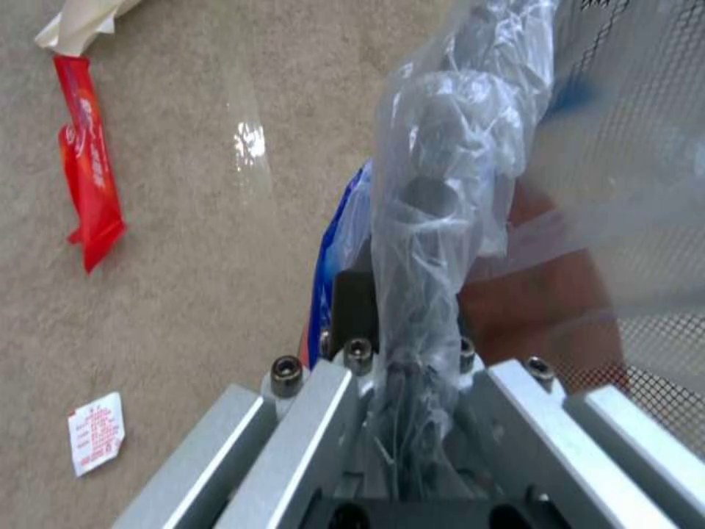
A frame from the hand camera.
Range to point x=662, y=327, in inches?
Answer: 7.3
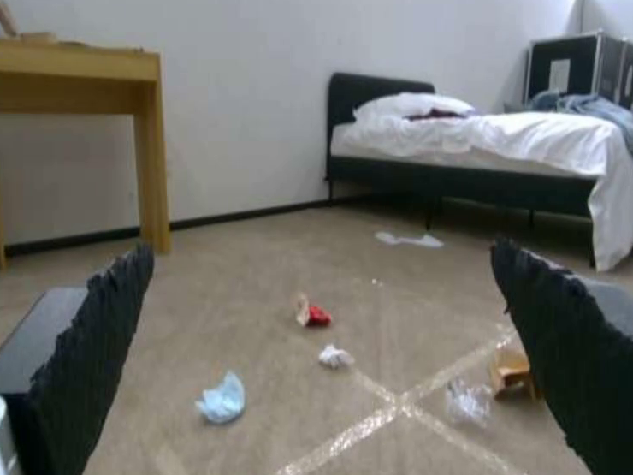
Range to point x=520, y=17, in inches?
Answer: 208.8
